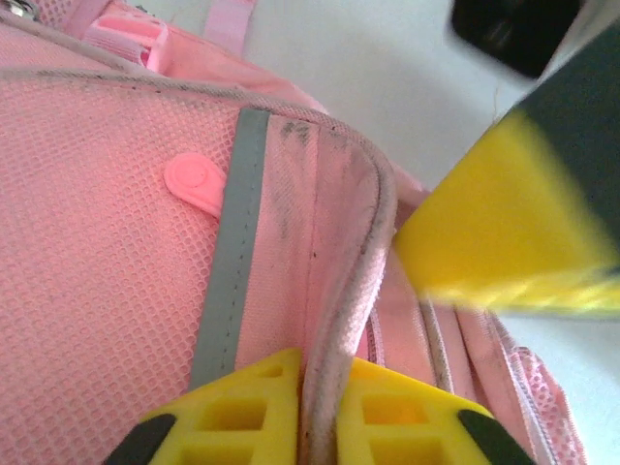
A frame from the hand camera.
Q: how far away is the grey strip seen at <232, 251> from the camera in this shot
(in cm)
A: 9.9 centimetres
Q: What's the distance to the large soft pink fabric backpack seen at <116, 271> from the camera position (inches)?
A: 3.6 inches
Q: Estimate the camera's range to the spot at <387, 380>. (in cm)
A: 7.6 centimetres
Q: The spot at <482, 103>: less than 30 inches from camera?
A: yes
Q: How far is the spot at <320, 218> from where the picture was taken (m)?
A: 0.107 metres
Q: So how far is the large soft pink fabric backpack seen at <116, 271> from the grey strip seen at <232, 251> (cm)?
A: 2.8 centimetres
